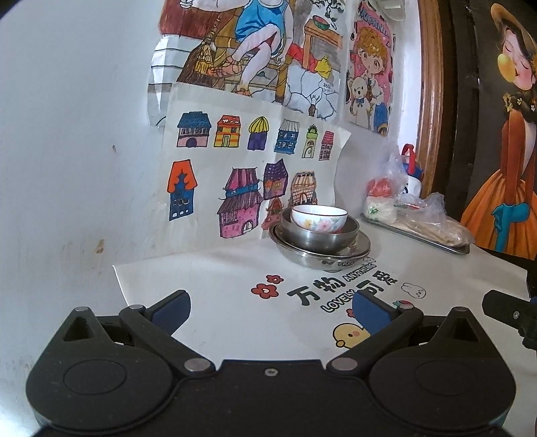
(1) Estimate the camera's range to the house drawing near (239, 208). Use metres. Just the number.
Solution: 0.392
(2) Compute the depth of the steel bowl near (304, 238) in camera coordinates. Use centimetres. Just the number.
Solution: 34.9
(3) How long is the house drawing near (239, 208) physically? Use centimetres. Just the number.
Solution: 11.3
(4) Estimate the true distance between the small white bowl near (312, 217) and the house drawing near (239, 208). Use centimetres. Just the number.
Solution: 11.6
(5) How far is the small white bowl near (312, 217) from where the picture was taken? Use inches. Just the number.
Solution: 13.9
